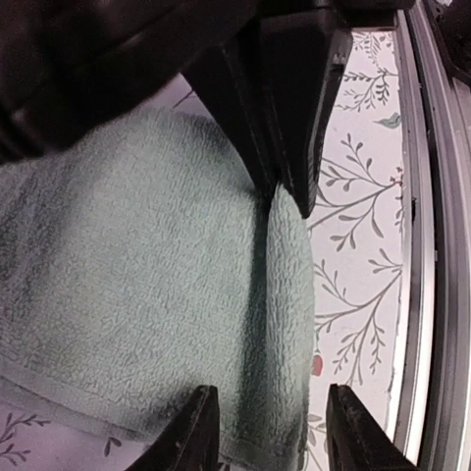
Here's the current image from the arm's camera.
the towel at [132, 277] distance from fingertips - 0.062 m
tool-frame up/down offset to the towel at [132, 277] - 0.026 m up
